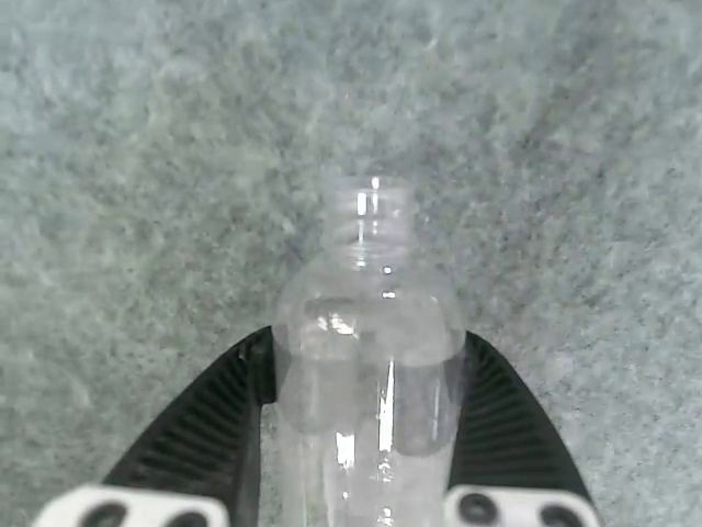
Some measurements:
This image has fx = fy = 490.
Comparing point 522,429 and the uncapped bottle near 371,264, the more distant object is the uncapped bottle near 371,264.
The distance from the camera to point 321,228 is 12.2 cm.
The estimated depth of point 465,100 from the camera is 12.1 cm.
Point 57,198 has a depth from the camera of 11.3 cm.
